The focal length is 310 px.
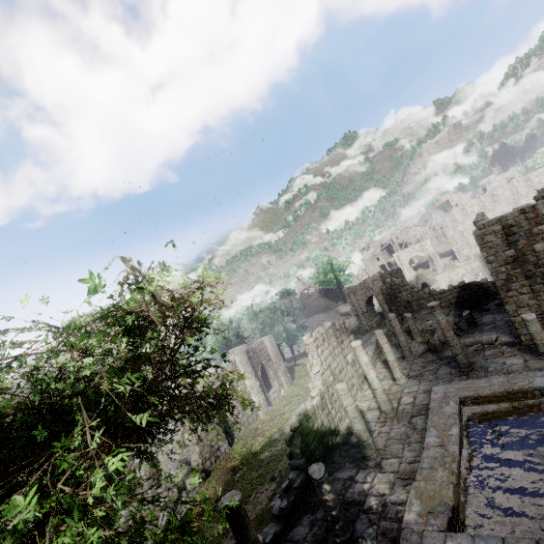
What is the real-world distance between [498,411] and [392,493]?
5.99 m

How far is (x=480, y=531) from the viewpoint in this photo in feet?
29.0

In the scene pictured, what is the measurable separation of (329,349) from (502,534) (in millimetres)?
10868

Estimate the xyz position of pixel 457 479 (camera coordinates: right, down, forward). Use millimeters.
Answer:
(6061, 6825, 10346)

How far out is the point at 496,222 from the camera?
56.7 feet

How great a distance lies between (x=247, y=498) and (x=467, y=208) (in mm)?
62105

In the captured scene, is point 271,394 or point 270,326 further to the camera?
point 270,326

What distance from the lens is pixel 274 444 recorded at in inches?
867

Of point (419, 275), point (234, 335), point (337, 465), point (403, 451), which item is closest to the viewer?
point (403, 451)

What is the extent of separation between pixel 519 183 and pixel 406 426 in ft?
192

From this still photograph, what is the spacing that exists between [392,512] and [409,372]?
10.7 metres

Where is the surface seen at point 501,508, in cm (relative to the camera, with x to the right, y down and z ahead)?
(666, 692, 925)

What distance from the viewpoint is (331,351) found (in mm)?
18900

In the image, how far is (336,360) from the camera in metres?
18.9

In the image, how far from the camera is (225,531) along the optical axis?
15.6 meters

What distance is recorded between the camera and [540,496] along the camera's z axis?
9.11 m

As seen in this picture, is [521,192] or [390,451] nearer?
[390,451]

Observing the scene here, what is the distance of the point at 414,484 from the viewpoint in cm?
1056

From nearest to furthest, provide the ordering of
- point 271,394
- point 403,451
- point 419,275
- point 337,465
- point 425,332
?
point 403,451
point 337,465
point 425,332
point 271,394
point 419,275

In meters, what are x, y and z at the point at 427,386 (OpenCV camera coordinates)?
(8.43, 6.23, 17.11)

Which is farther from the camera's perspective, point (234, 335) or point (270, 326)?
point (234, 335)

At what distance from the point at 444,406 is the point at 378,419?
332 cm

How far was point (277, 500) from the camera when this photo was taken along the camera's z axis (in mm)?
12107
